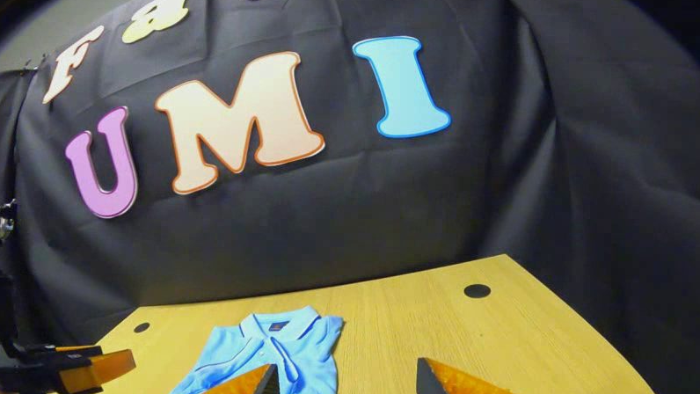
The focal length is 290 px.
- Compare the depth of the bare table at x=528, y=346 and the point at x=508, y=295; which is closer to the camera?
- The bare table at x=528, y=346 is closer.
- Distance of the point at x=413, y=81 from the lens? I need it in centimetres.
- Close to 58.7 cm.
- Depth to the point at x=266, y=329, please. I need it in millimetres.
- 488 mm.
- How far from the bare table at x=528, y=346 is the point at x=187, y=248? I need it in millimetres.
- Best guess: 739 mm.
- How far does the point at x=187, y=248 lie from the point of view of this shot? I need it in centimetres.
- It's 59.6 cm away.
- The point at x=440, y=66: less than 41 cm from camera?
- No.
